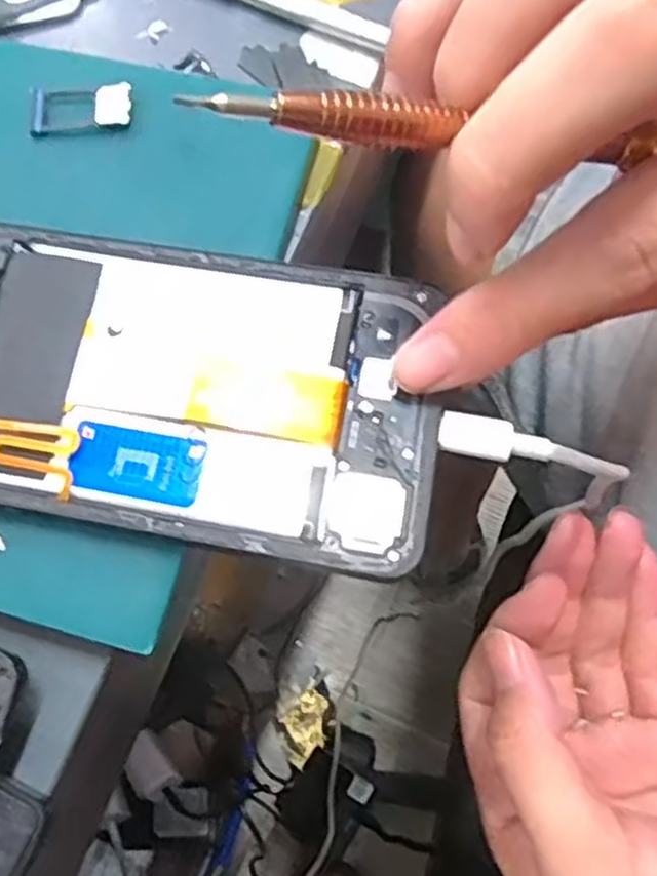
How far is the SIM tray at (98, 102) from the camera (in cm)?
23.9
